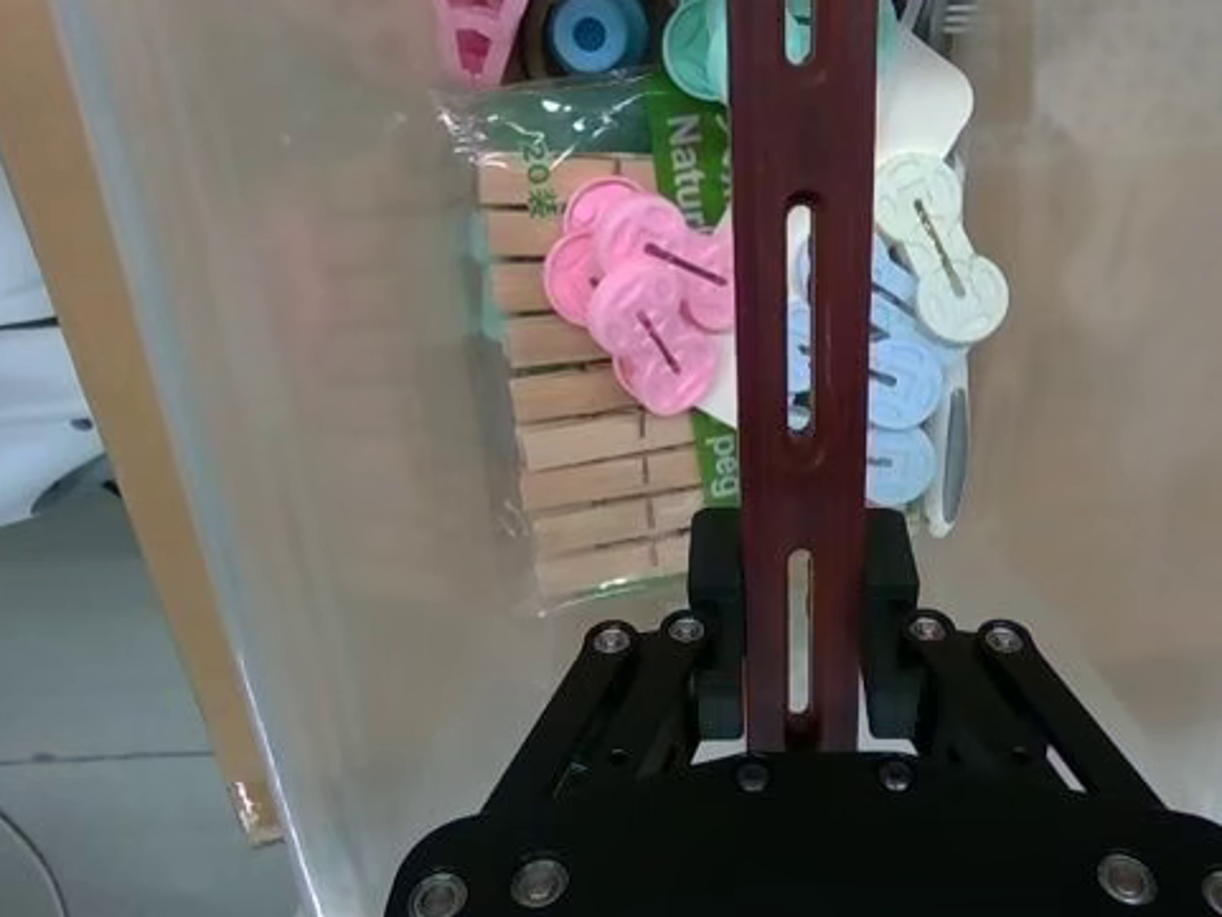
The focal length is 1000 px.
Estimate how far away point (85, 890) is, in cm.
100.8
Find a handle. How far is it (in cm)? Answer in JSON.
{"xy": [804, 130], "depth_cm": 14.0}
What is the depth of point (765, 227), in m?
0.143
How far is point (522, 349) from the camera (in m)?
0.274
